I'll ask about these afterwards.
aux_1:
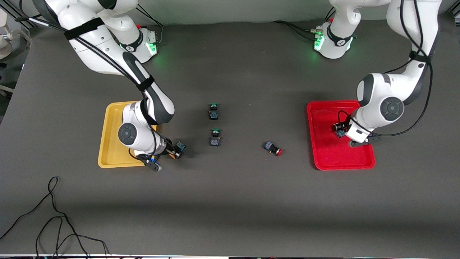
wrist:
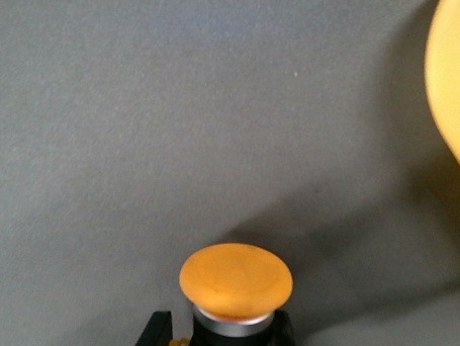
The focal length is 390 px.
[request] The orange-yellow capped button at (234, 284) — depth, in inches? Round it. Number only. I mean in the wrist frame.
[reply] 5
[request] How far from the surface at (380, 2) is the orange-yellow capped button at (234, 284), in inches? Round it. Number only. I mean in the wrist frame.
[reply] 4
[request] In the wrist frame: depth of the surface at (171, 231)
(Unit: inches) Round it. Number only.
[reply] 6
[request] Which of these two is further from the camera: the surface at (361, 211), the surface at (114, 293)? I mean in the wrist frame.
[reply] surface at (114, 293)
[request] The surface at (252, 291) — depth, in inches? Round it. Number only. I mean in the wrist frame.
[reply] 5
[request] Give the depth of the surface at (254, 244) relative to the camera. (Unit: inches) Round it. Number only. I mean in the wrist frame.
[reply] 6
